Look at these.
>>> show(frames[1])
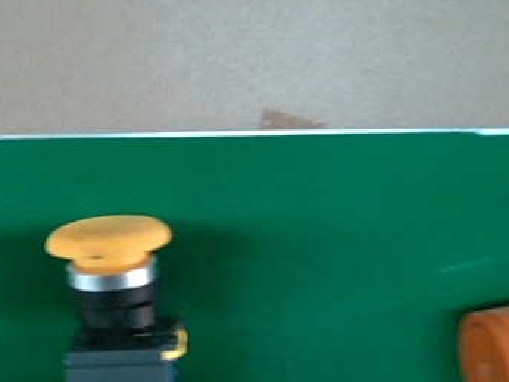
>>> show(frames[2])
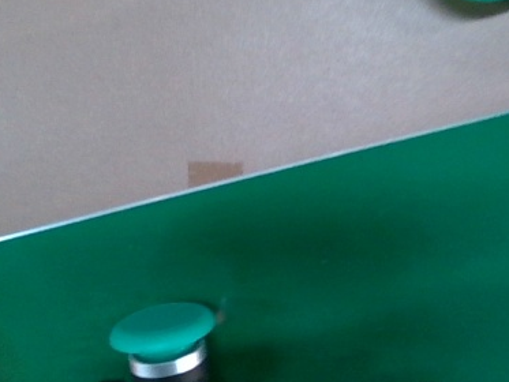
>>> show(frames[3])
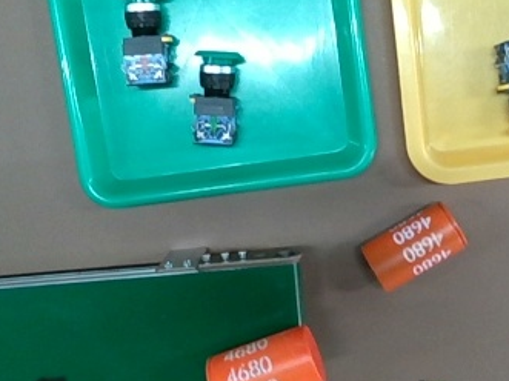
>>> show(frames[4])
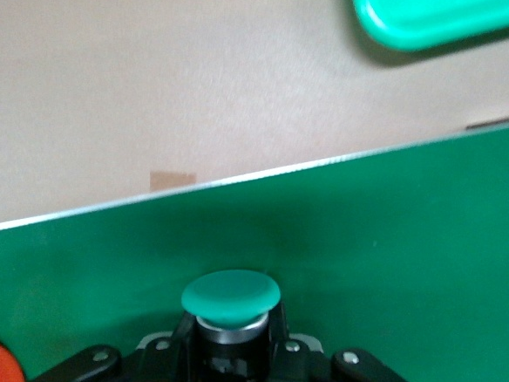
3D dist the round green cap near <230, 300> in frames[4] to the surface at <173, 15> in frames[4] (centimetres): 17.2
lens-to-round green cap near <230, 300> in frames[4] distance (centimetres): 13.2
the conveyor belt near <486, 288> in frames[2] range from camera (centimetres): 19.5
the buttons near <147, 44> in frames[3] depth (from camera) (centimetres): 48.9
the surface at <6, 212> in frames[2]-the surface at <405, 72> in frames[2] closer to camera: surface at <405, 72> in frames[2]
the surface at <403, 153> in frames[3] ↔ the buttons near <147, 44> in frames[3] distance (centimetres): 23.6
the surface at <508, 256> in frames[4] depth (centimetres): 14.3
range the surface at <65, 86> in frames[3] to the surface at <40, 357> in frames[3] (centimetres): 22.3
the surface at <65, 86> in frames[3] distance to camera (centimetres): 50.6
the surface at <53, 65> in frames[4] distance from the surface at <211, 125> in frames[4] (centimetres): 10.6
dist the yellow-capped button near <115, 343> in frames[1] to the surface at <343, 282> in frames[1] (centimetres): 8.2
